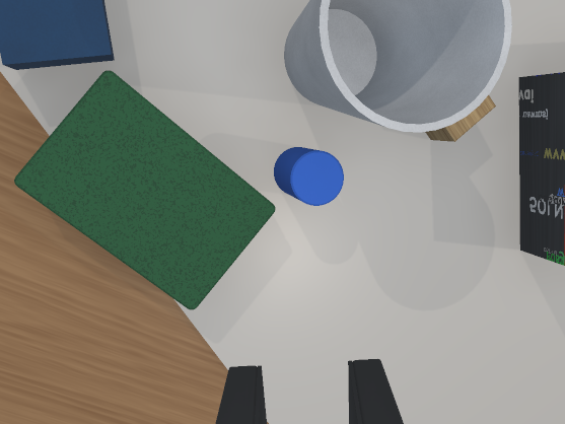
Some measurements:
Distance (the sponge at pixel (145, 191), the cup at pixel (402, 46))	5.6 inches
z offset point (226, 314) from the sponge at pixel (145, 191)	1.9 inches
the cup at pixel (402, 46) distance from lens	11.4 inches
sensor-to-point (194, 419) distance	12.9 inches
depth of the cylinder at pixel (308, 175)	10.9 inches
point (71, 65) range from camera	11.2 inches
